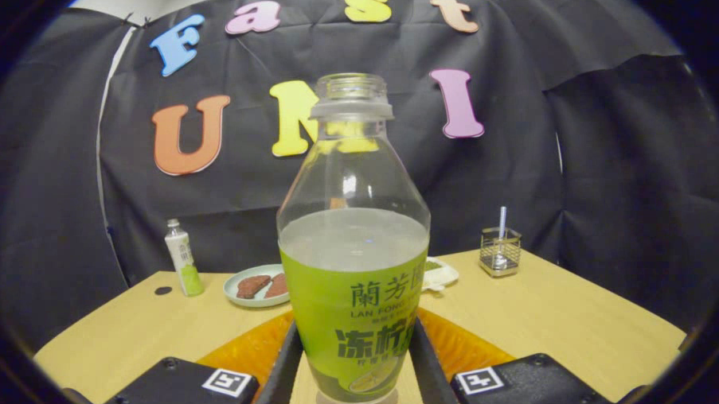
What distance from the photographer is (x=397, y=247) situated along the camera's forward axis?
83 mm

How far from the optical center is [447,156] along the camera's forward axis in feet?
2.48

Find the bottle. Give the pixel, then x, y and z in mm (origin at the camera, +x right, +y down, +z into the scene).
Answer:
[353, 252], at (-2, 18, 79)

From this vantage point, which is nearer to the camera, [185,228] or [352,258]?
[352,258]

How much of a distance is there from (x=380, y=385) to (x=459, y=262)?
1.873 ft

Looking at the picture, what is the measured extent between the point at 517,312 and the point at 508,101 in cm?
82.9

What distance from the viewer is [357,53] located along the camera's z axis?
714 mm

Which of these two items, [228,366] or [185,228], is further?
[185,228]

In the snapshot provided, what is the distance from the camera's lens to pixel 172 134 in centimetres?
65.0

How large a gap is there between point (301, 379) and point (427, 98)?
0.86 metres

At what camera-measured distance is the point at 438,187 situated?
29.92 inches

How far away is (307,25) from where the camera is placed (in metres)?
0.68

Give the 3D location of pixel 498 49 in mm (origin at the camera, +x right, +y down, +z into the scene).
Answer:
(572, -727, 746)

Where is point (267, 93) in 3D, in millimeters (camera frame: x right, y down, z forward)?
(-285, -393, 700)

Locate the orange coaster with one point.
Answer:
[463,347]

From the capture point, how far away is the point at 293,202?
0.300 ft

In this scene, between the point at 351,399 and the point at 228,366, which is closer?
the point at 228,366

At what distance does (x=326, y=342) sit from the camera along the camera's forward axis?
3.45 inches

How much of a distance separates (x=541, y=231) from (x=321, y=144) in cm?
102.9
